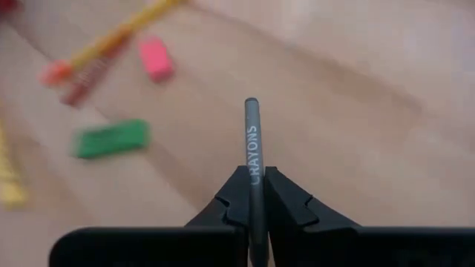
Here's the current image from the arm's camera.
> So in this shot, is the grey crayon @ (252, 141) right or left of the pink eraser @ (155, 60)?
Right
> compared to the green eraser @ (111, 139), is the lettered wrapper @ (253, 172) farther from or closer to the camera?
Closer
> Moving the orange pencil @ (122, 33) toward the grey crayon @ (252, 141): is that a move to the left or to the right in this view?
Right
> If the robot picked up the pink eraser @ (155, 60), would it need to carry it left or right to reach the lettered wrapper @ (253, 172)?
Right
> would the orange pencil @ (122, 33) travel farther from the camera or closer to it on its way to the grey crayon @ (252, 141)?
Closer
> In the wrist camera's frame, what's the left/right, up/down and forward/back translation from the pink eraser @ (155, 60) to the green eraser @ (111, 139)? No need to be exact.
Left by 19 millimeters; down by 63 millimeters; back by 33 millimeters
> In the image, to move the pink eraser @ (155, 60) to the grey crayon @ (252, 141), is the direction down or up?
Down
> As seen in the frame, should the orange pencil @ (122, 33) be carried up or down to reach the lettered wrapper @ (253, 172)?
Down
